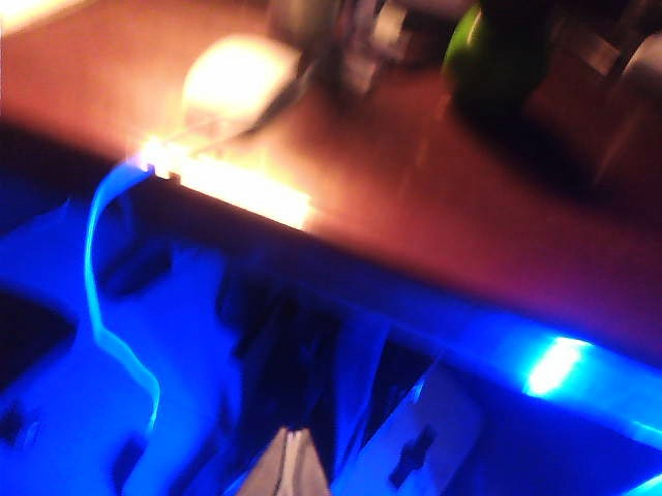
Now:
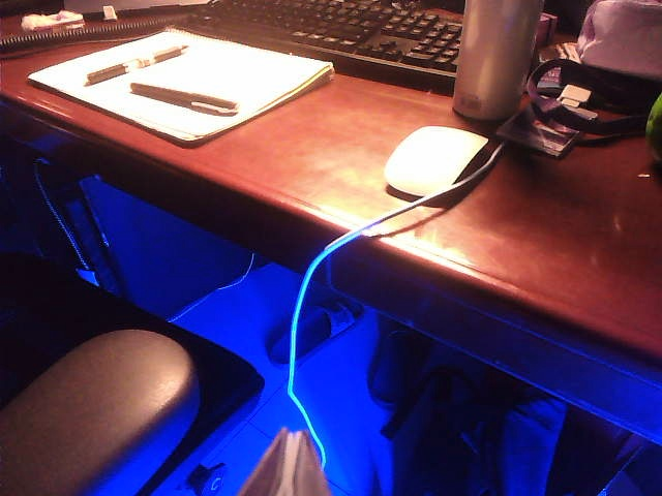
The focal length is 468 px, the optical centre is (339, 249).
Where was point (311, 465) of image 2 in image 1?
on the gripper
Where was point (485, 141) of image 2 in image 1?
[298, 55]
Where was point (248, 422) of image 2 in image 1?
[83, 361]
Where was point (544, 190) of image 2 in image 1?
[352, 113]
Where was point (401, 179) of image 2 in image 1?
[202, 94]
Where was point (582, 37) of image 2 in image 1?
out of view
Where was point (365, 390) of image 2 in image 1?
[213, 316]
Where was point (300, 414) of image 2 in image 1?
[143, 347]
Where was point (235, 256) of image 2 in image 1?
hidden
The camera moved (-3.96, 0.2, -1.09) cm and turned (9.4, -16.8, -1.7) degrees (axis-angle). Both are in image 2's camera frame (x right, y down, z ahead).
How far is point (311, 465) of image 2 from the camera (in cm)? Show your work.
In image 1: it moves with the camera, so can't triangulate
Depth by eye: about 8.1 cm
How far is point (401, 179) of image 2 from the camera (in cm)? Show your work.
In image 1: (202, 94)
Lens distortion: small
Corrected for the turn = (202, 94) rotated by (-9.4, 16.8, 1.7) degrees = (349, 178)
Parallax in x = 349 - 401 = -52 px
Pixels from centre = 349 - 339 = 10 px
Depth = (focal length * move right - pixels from centre * move ahead) / parallax = (468 * (-3.96) - 10 * (-1.09)) / (-52) = (-1853.28 - (-10.9)) / (-52) = -1842.38 / (-52) = 35.4 cm
